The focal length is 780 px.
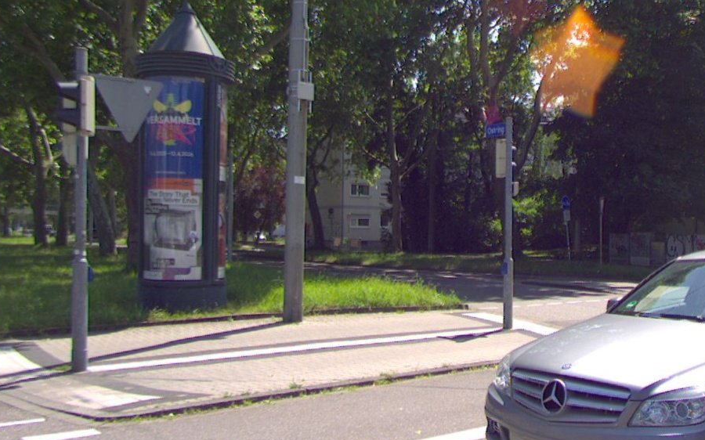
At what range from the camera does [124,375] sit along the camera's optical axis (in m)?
8.89

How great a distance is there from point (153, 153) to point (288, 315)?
3612 millimetres

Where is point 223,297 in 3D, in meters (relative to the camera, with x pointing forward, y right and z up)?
(15.80, -2.48, -1.48)

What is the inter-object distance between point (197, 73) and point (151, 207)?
7.80ft

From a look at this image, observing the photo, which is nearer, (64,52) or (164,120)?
(164,120)

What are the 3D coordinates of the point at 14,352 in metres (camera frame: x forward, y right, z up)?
(10.44, -4.20, -1.62)

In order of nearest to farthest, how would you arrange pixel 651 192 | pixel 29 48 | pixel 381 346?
pixel 381 346, pixel 29 48, pixel 651 192

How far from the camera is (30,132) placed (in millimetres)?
41428

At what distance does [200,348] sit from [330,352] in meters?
1.72

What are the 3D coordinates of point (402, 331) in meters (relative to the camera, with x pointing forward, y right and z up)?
(12.14, 0.80, -1.69)

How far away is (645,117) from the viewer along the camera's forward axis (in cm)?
3127

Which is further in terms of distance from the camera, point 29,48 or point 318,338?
point 29,48

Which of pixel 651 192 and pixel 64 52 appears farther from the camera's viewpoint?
pixel 651 192

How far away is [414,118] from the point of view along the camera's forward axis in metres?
49.5

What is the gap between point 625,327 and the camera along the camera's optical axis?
186 inches

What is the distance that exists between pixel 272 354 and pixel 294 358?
0.39 meters

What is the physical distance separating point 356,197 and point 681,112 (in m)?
43.9

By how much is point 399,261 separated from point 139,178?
22165mm

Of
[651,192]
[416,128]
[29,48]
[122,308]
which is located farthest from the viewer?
[416,128]

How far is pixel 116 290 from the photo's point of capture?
1576cm

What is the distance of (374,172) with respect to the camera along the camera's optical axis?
61.6 metres

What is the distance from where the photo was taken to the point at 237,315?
537 inches

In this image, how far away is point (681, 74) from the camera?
99.5ft
